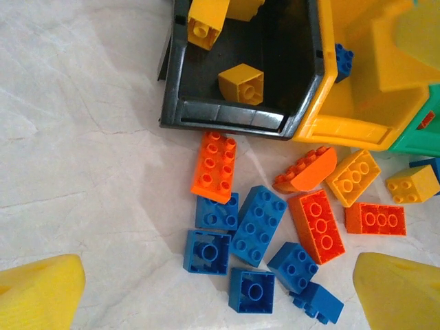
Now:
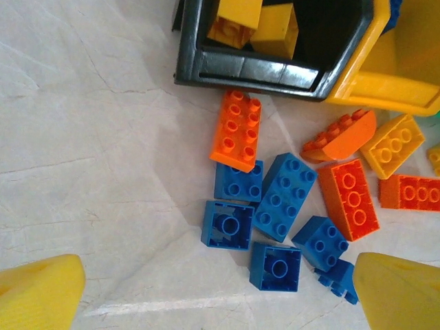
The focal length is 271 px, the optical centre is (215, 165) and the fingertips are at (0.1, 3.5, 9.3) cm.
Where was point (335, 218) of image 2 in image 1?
[305, 243]
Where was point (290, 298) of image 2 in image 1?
[266, 321]
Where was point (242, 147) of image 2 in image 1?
[219, 181]
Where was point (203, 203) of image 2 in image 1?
[185, 233]
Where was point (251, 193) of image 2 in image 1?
[228, 222]
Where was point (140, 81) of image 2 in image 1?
[129, 123]
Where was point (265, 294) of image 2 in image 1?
[243, 317]
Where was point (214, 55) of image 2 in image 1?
[193, 103]
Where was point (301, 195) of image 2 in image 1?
[273, 223]
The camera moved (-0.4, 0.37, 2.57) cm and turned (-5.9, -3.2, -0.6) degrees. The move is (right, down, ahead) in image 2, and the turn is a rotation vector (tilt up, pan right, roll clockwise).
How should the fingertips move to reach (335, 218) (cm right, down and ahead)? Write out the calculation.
Same point in image 1: (305, 243)
Lens distortion: small
Without the rotation = (305, 243) rotated by (5.9, 3.2, 0.6) degrees = (319, 216)
Parallax in x = 319 - 335 = -16 px
Pixels from centre = 319 - 215 = 104 px
Depth = (focal length · move right - pixels from centre · move ahead) / parallax = (271 · (-0.4) - 104 · 2.57) / (-16) = (-108.4 - 267.28) / (-16) = -375.68 / (-16) = 23.5 cm
Right of the camera = (x - centre x) · depth / focal length = (335 - 215) · 23.5 / 271 = 10.4 cm
Down from the camera = (y - centre y) · depth / focal length = (218 - 165) · 23.5 / 271 = 4.6 cm
From the fingertips = (right, down, depth) - fingertips = (10.4, 4.6, 23.5) - (0.1, 3.5, 9.3) = (10.3, 1.1, 14.2) cm
Would closing now pinch that exact spot? no
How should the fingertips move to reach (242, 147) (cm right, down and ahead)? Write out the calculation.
Same point in image 1: (219, 181)
Lens distortion: small
Without the rotation = (219, 181) rotated by (5.9, 3.2, 0.6) degrees = (234, 153)
Parallax in x = 234 - 242 = -8 px, too small to triangulate
Depth by eye ≈ 19.1 cm
Right of the camera = (x - centre x) · depth / focal length = (242 - 215) · 19.1 / 271 = 1.9 cm
Down from the camera = (y - centre y) · depth / focal length = (147 - 165) · 19.1 / 271 = -1.3 cm
From the fingertips = (right, down, depth) - fingertips = (1.9, -1.3, 19.1) - (0.1, 3.5, 9.3) = (1.8, -4.8, 9.8) cm
Would closing now pinch that exact spot? no
